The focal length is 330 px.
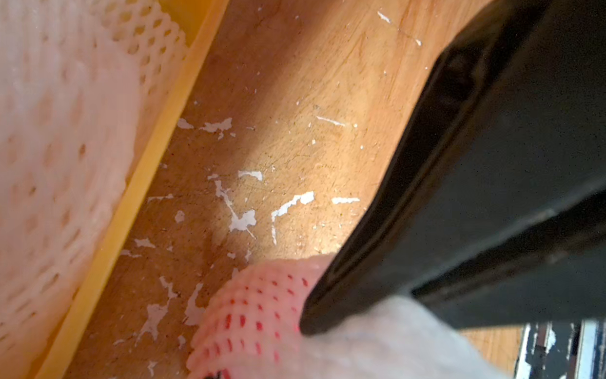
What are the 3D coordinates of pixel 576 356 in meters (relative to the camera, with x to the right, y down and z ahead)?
(0.192, 0.112, 0.254)

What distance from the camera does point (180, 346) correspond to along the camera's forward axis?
16.1 cm

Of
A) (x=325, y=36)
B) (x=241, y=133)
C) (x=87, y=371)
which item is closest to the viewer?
(x=87, y=371)

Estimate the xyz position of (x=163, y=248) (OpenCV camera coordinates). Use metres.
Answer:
(-0.080, 0.031, 0.177)

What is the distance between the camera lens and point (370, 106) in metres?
0.277

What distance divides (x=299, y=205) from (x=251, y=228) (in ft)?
0.121

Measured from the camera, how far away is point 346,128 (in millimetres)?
259

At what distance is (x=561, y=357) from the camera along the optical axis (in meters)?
0.249

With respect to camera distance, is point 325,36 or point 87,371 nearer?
point 87,371

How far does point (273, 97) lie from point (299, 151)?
0.148ft

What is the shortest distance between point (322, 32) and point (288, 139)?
0.360 ft

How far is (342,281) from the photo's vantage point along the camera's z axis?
0.281ft

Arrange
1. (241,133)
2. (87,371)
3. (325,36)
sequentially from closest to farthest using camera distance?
(87,371)
(241,133)
(325,36)

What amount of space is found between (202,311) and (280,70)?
17.6cm

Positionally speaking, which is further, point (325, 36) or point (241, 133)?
point (325, 36)

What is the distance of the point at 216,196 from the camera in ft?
0.660

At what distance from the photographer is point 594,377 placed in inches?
9.92

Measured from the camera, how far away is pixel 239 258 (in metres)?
0.191

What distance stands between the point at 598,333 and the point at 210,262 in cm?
29.0

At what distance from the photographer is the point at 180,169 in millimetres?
199

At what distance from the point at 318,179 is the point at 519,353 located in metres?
0.176

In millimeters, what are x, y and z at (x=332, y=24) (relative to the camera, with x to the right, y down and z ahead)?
(23, -134, 300)
